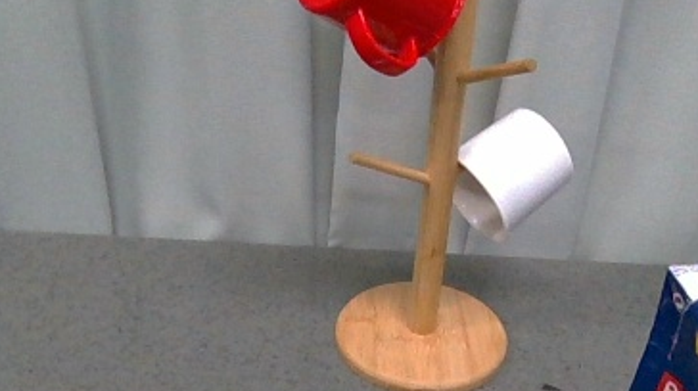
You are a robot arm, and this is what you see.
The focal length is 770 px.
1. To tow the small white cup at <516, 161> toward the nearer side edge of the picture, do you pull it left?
no
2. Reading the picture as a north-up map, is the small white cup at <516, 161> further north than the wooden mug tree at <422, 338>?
yes
